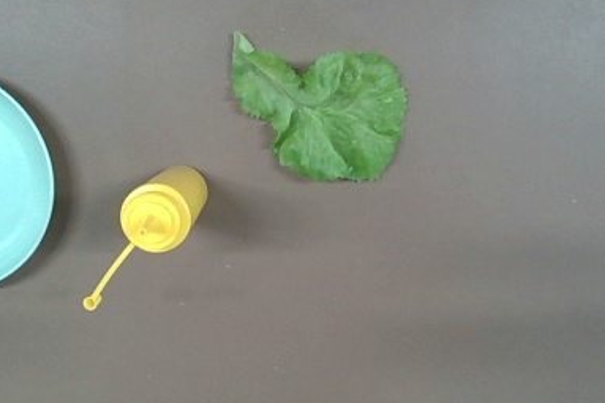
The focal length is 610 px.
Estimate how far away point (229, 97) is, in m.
0.535
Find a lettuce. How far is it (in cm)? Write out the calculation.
Position in the image: (329, 114)
Endpoints: (238, 100), (403, 125)
Size in pixels = sqrt((403 - 238)**2 + (125 - 100)**2) = 167 px
Actual size ~ 14.6 cm
Distance from the camera = focal length * actual size / size in pixels = 610 * 14.6 / 167 = 53.3 cm
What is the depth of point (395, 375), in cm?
58.6
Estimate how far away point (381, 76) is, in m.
0.524
